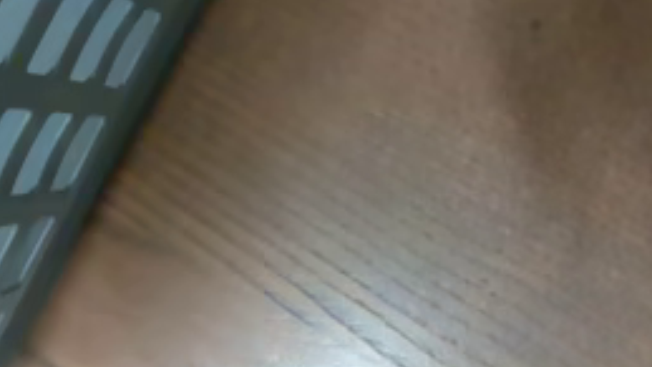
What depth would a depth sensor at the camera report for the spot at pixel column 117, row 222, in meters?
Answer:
approx. 0.30 m
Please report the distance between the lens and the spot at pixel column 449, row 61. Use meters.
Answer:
approx. 0.28 m
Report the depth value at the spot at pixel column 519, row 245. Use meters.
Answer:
approx. 0.27 m
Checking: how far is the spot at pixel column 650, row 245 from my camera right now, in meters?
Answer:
approx. 0.26 m
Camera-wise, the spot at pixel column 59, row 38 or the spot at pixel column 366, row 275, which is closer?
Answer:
the spot at pixel column 59, row 38
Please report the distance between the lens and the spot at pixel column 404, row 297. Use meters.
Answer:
approx. 0.28 m
